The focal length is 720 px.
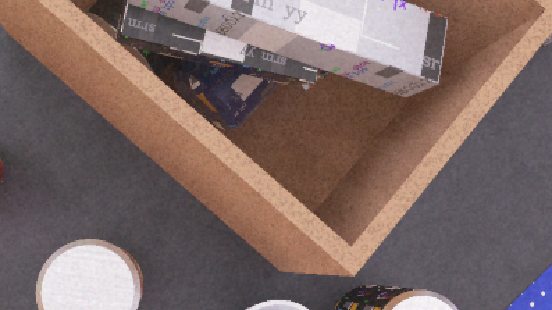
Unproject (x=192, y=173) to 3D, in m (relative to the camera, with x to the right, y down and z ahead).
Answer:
(-0.057, 0.013, 0.487)

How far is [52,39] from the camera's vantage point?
0.445m

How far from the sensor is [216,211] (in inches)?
22.47

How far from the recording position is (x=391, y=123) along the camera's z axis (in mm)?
612

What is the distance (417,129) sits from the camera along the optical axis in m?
0.477

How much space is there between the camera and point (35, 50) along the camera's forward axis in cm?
54.8

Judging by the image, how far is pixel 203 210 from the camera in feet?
1.930

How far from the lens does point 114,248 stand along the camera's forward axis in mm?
456

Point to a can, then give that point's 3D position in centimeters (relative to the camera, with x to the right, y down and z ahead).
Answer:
(89,291), at (-11.8, 8.7, 44.7)

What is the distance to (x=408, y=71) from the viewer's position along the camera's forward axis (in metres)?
0.440

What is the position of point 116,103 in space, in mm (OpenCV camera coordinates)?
(-107, -34, 475)
